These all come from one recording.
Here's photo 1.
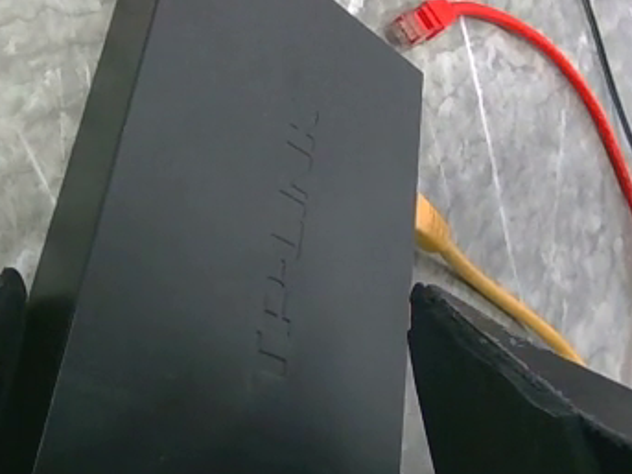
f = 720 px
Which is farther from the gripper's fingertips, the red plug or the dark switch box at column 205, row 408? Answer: red plug
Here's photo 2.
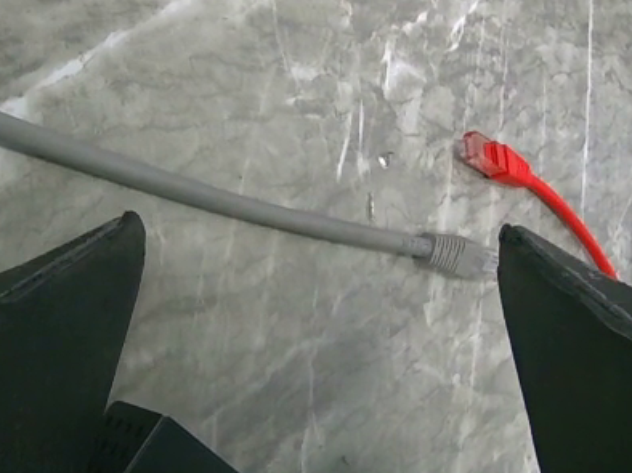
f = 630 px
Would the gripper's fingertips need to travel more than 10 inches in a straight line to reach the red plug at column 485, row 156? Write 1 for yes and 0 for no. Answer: 0
